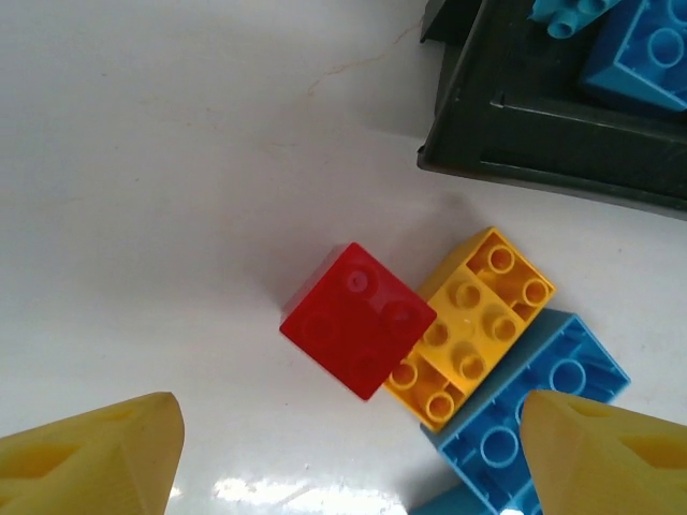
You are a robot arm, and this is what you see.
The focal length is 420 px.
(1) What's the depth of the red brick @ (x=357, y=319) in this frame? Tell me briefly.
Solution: The range from the camera to the red brick @ (x=357, y=319) is 11.1cm.
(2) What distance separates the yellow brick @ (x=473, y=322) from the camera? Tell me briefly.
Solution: From the viewpoint of this photo, the yellow brick @ (x=473, y=322) is 13.6cm away.
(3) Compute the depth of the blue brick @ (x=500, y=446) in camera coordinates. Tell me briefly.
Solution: From the lens, the blue brick @ (x=500, y=446) is about 13.7cm away.
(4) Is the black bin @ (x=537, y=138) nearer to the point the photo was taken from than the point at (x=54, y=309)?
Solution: Yes.
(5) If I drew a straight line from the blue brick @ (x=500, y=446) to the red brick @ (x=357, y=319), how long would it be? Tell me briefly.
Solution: The estimated distance from the red brick @ (x=357, y=319) to the blue brick @ (x=500, y=446) is 7.0cm.
